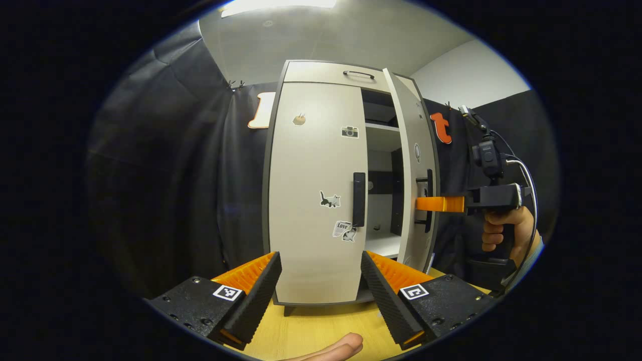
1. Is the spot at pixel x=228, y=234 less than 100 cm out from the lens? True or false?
True.
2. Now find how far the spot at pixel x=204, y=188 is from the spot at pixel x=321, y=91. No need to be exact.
70 cm.
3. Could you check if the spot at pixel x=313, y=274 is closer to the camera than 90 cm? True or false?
True.
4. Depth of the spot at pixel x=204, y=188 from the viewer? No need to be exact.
63 cm.
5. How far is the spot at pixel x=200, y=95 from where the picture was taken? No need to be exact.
47 cm.
